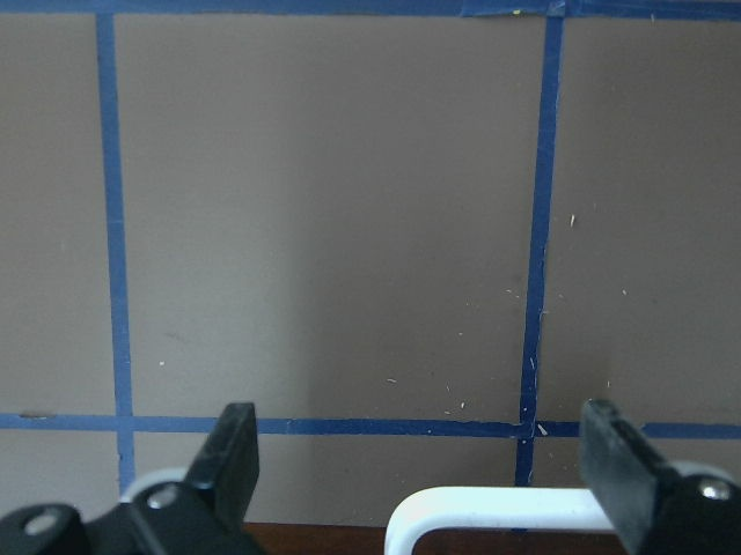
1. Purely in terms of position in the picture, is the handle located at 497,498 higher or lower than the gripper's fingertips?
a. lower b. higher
a
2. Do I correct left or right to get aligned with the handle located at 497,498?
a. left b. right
b
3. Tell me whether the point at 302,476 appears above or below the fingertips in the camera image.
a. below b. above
a
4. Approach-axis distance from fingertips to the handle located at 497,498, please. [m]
0.007 m
